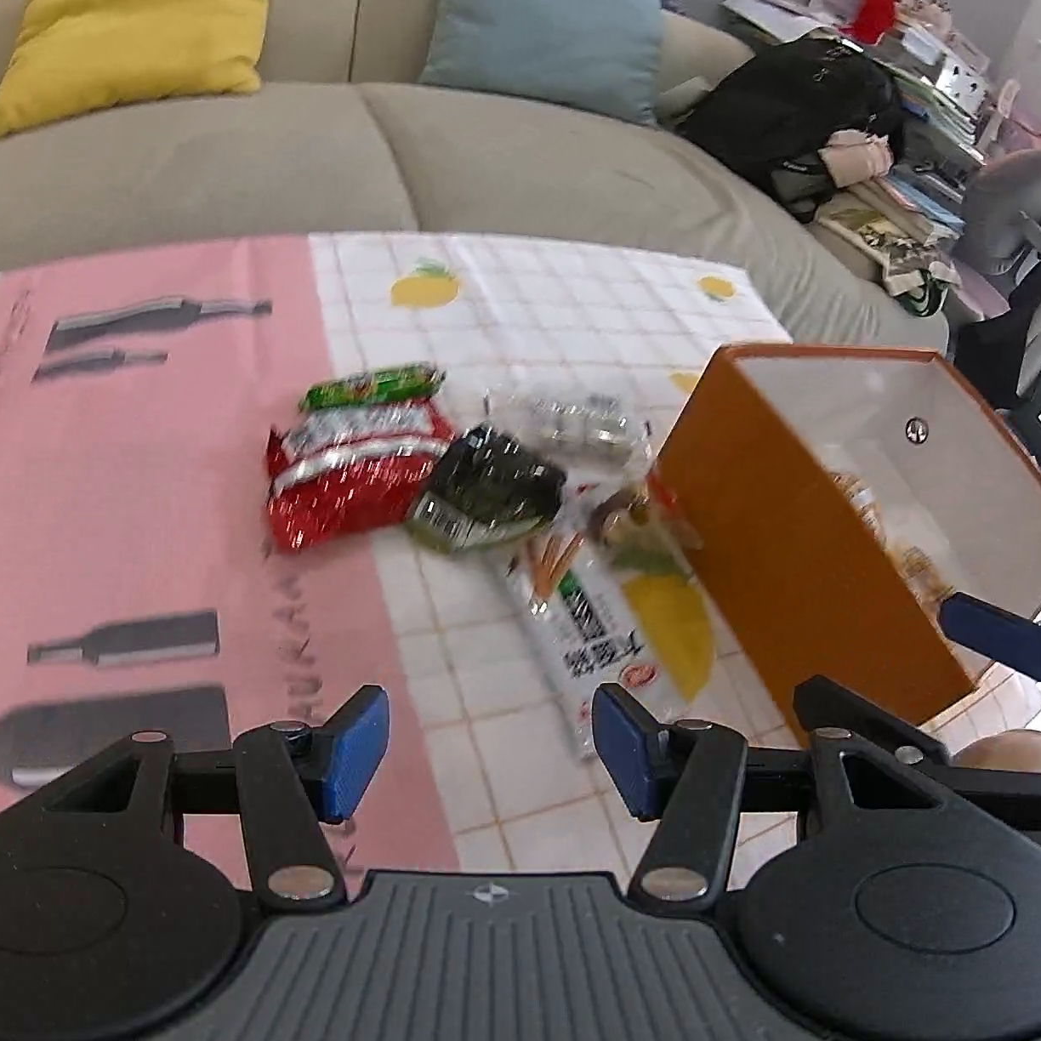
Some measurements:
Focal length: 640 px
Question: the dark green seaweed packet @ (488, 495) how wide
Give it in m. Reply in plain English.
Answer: A grasp on the dark green seaweed packet @ (488, 495) requires a jaw opening of about 0.066 m.

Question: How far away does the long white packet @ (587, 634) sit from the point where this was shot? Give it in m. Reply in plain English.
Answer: Measured from the camera, the long white packet @ (587, 634) is 0.314 m away.

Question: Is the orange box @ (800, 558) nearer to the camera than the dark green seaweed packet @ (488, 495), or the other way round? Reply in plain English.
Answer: Of the dark green seaweed packet @ (488, 495) and the orange box @ (800, 558), the lower depth value goes to the orange box.

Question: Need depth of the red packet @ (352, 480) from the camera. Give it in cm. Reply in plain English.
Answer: From the viewpoint of this photo, the red packet @ (352, 480) is 32.2 cm away.

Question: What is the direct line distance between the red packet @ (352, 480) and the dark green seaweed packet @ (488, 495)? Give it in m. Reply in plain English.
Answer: The distance separating the red packet @ (352, 480) and the dark green seaweed packet @ (488, 495) is roughly 0.073 m.

